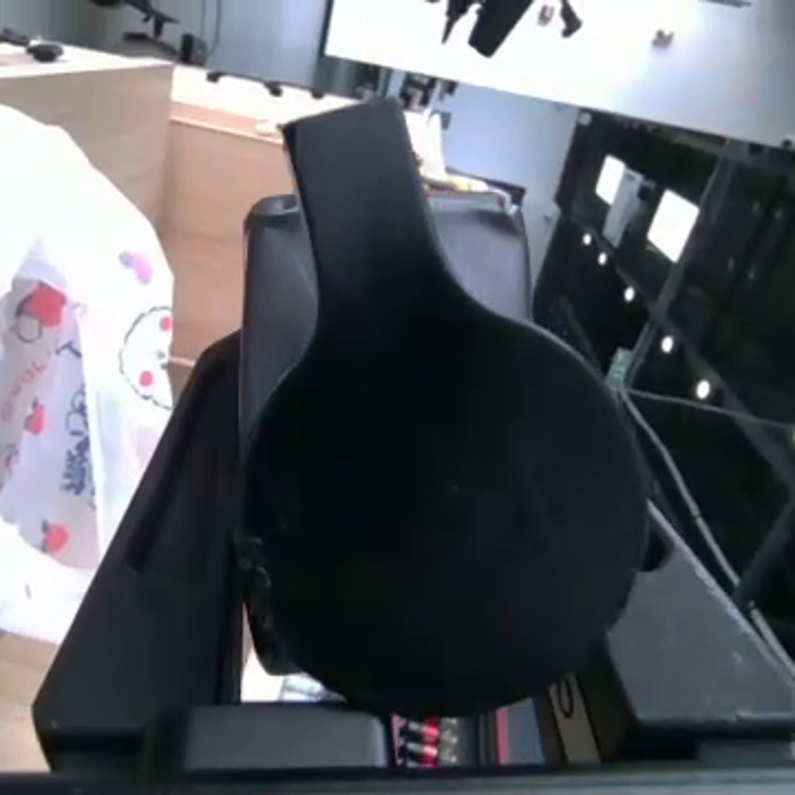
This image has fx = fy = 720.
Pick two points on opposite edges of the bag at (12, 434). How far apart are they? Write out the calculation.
Real span ~ 32.7 cm
Edges: (12, 111), (12, 630)
Span in pixels = 630 - 111 = 519 px
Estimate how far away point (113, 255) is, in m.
0.486
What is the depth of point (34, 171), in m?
0.387
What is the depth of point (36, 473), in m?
0.554
